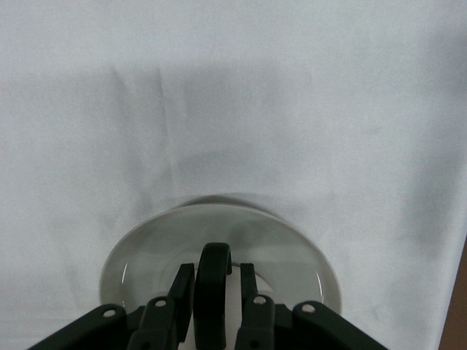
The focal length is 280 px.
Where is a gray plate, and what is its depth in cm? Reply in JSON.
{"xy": [145, 247], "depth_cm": 20.9}
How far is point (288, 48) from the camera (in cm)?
16.6
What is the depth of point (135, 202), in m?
0.208
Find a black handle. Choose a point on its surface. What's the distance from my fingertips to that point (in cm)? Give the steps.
Where the fingertips would meet: at (216, 278), depth ≈ 16.4 cm
Black handle: at (213, 280), depth ≈ 14.9 cm
Ahead = object depth - fingertip depth = 14.9 - 16.4 = -1.5 cm
Right of the fingertips ≈ -0.1 cm
Down from the fingertips ≈ -0.4 cm
Total distance = √(ahead² + right² + down²) = √((-1.5)² + (-0.1)² + (-0.4)²) = 1.6 cm
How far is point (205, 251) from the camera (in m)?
0.168
